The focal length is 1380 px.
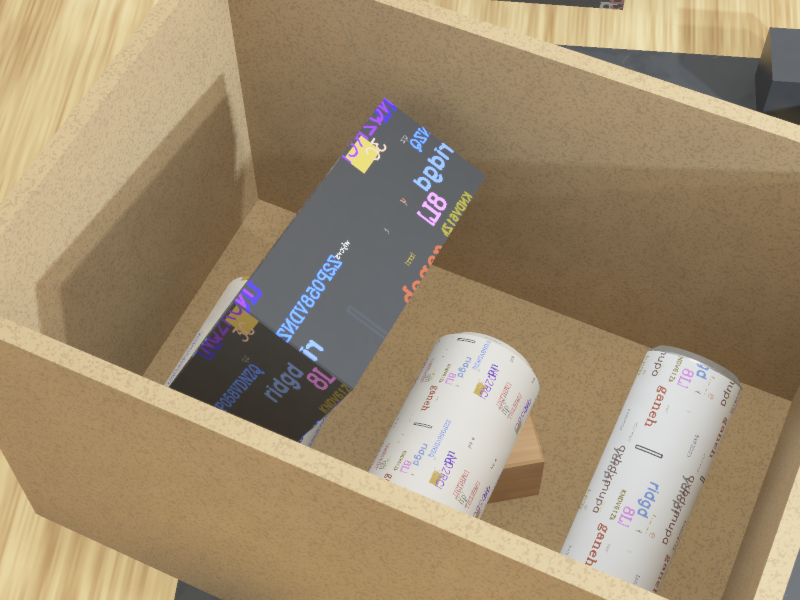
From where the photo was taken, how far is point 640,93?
67.3 cm

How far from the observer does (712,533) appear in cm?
77.7

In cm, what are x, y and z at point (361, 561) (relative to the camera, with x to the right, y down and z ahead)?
(-1.7, 11.7, 61.6)

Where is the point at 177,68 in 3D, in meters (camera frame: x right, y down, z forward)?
(-0.118, -0.122, 0.730)

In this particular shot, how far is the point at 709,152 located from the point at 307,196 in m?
0.29

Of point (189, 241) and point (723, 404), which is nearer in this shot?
point (723, 404)

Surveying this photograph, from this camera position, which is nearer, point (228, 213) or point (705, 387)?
point (705, 387)

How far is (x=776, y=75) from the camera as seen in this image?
90.3 cm

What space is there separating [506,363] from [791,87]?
12.76 inches

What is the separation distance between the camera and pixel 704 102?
666 mm

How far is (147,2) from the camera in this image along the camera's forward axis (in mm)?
1011

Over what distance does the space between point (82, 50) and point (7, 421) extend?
38.9 centimetres

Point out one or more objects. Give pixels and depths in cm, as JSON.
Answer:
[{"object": "box", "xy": [334, 279], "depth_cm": 65.4}, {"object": "can", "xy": [654, 467], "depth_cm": 69.3}]

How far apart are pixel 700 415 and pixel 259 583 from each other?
0.24 m

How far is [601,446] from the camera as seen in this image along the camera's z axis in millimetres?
807

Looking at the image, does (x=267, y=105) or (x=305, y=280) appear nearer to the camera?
(x=305, y=280)

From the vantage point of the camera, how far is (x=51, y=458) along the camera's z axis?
0.70 metres

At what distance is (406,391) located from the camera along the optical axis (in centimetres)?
82.8
